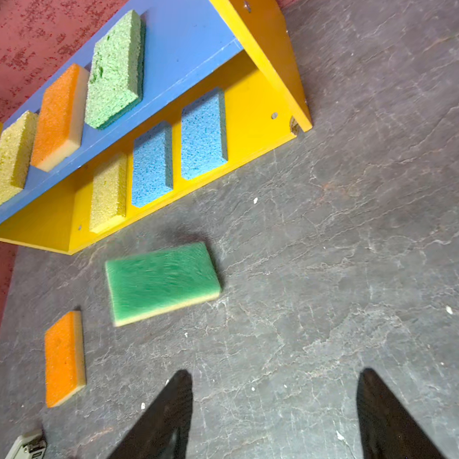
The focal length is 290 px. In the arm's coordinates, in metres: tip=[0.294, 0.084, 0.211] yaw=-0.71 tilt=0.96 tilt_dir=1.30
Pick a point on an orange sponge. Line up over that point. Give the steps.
Orange sponge: pixel (58, 123)
Spot straight below the gripper: (389, 362)
Offset right in the picture ≈ -0.301 m
Offset up in the picture ≈ 0.233 m
Picture right, in the arm's axes = (cos(yaw), sin(yaw)) = (cos(-0.71), sin(-0.71)) = (0.758, -0.652)
Picture up, in the arm's axes = (-sin(yaw), cos(yaw)) = (0.652, 0.758)
Move = offset right × picture right + offset up × picture up = -0.301 × (0.758, -0.652) + 0.233 × (0.652, 0.758) = (-0.076, 0.373) m
New position = tip + move = (0.294, 0.084) + (-0.076, 0.373) = (0.218, 0.457) m
Distance to move = √((-0.076)² + 0.373²) = 0.381 m
Lined up before moving (within 0.02 m)? 0.381 ≥ 0.02, so no
